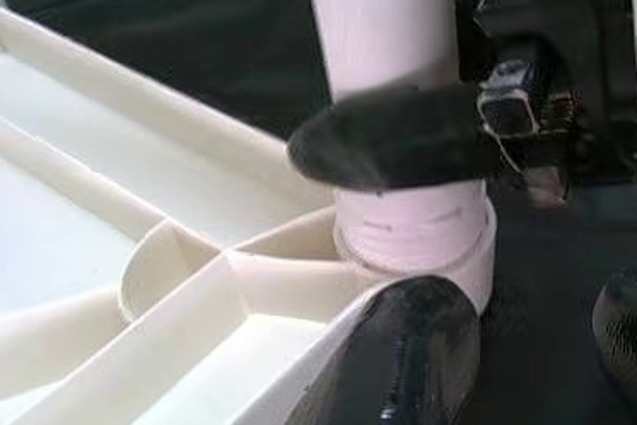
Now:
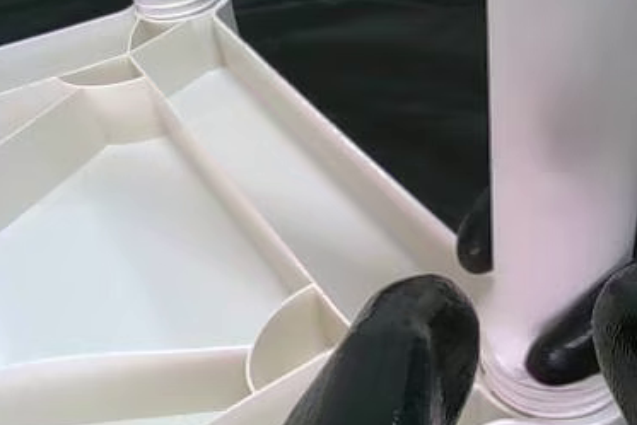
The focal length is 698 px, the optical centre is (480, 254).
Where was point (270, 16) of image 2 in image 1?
[83, 14]
